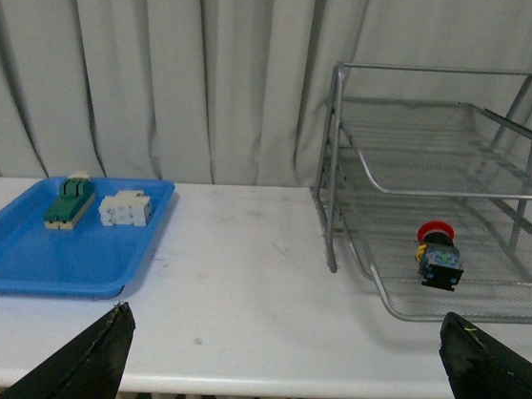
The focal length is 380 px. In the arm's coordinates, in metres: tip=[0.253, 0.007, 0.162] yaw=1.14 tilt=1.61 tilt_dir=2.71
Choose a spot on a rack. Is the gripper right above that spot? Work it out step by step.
Rack: pixel (387, 190)
Where the gripper would land: below the picture
Error right in the picture ≈ 0.145 m
Error up in the picture ≈ 0.301 m
Picture right, in the arm's axes = (cos(yaw), sin(yaw)) = (cos(1.14), sin(1.14)) = (0.418, 0.909)
Picture up, in the arm's axes = (-sin(yaw), cos(yaw)) = (-0.909, 0.418)
Move = error right · picture right + error up · picture up = 0.145 · (0.418, 0.909) + 0.301 · (-0.909, 0.418) = (-0.213, 0.258) m
Target = tip + move = (0.253, 0.007) + (-0.213, 0.258) = (0.040, 0.265) m
Distance to move = √((-0.213)² + 0.258²) = 0.335 m
Lined up (within 0.02 m)? 0.335 ≥ 0.02, so no
